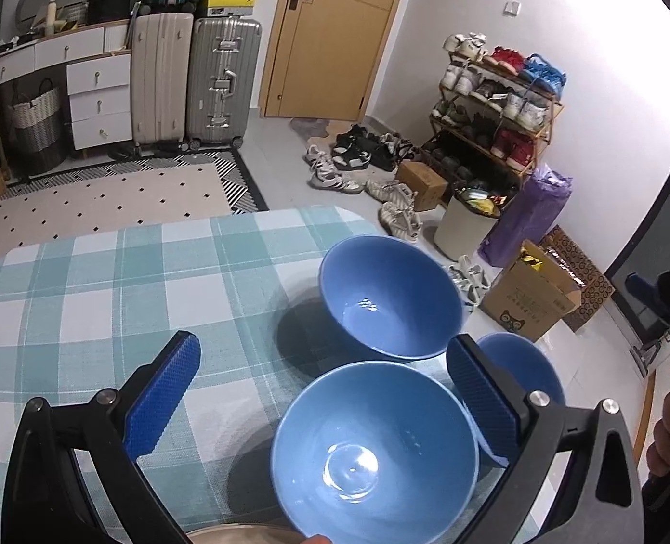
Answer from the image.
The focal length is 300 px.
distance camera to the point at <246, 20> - 1.087 metres
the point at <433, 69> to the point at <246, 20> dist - 1.611 metres
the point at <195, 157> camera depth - 1.507 metres
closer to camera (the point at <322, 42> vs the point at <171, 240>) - the point at <171, 240>
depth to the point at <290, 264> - 0.468 metres
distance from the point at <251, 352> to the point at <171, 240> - 0.235 metres
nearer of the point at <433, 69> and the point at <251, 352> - the point at <251, 352>
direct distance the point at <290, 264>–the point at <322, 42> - 2.399 metres
